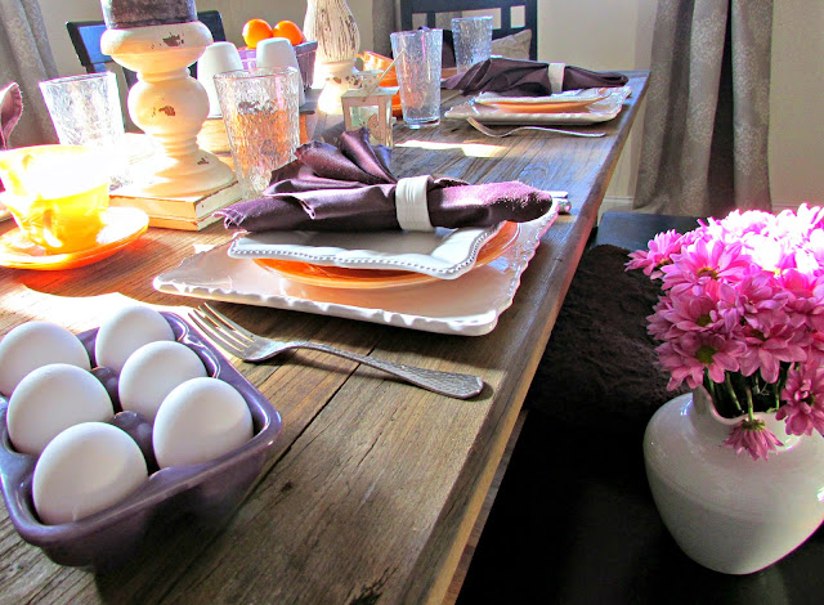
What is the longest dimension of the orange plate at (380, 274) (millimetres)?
approx. 191mm
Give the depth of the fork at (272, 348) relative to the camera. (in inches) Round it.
approx. 23in
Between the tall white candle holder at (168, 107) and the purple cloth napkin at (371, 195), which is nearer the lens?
the purple cloth napkin
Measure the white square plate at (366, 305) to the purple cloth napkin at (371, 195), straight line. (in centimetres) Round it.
approx. 10cm
